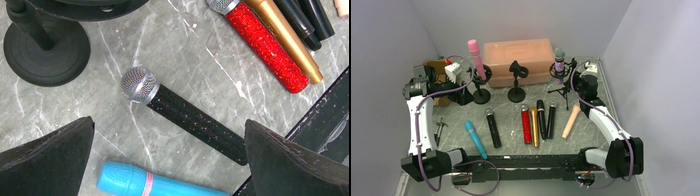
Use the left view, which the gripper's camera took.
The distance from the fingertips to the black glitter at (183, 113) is 23.7cm.
